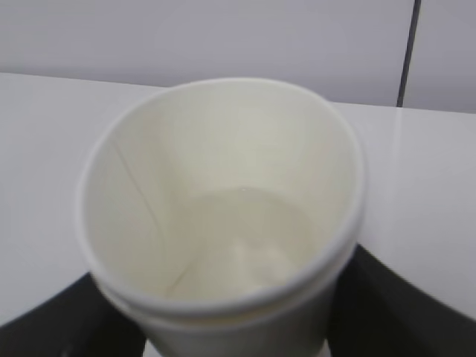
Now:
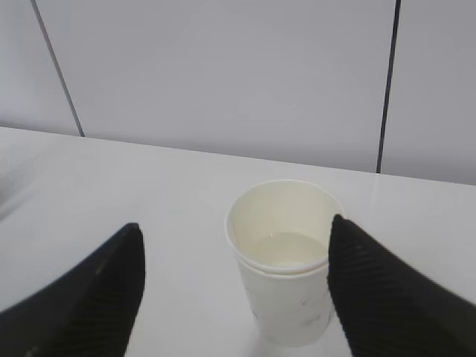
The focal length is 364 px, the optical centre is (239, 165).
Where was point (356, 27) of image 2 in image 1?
out of view
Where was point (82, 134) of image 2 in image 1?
out of view
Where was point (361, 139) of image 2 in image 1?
[376, 55]
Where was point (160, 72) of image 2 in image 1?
out of view
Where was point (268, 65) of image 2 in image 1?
out of view
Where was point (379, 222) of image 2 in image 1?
[407, 179]
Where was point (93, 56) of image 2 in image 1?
out of view
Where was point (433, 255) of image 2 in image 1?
out of view
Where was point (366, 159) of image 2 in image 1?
[381, 88]
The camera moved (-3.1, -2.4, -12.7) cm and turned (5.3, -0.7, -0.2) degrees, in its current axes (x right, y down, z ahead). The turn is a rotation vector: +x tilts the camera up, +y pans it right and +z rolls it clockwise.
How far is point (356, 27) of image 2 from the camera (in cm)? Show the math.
Match in image 1: out of view, so can't triangulate
Estimated depth ~ 32.8 cm
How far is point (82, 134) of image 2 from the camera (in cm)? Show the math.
Match in image 1: out of view, so can't triangulate
Estimated depth ~ 54.7 cm
